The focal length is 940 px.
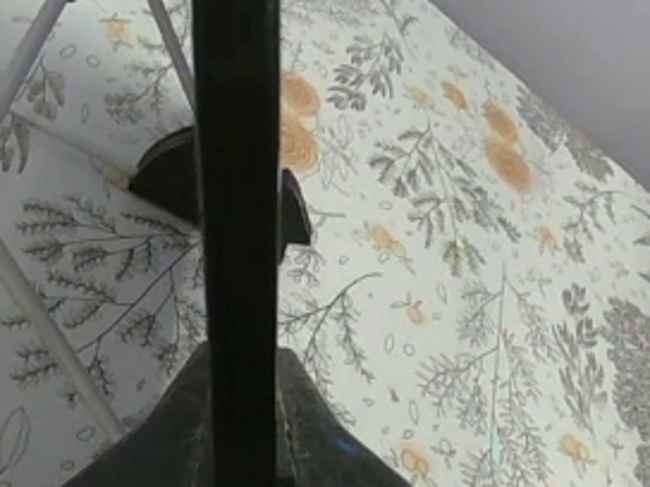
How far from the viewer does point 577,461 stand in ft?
1.436

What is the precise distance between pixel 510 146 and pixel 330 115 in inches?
6.03

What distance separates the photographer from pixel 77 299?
31.5cm

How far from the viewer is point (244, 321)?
2.95 inches

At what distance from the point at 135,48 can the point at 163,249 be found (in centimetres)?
11.1

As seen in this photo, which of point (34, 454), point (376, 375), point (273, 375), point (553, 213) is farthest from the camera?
point (553, 213)

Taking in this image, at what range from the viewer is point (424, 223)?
0.477 metres

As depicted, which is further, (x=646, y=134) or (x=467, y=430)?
(x=646, y=134)

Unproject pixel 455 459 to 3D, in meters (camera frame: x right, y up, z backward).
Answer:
(0.053, -0.088, -0.387)

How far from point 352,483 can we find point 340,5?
50.1 centimetres

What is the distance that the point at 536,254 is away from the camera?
53.0cm

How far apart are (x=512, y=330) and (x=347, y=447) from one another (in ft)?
1.249

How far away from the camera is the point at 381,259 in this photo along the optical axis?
43.7cm

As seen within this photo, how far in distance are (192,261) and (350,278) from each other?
0.273ft

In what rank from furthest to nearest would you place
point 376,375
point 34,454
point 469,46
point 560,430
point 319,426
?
point 469,46, point 560,430, point 376,375, point 34,454, point 319,426

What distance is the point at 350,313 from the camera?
0.400 meters

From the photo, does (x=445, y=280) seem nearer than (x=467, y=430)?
No

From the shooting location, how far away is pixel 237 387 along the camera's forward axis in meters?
0.080

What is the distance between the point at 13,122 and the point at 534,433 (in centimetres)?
26.3

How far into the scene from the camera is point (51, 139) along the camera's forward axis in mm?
351

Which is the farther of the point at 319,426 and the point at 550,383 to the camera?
the point at 550,383

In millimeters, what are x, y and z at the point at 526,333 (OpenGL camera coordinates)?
(100, -45, -476)

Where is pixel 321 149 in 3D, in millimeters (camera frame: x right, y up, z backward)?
(-2, 46, -460)
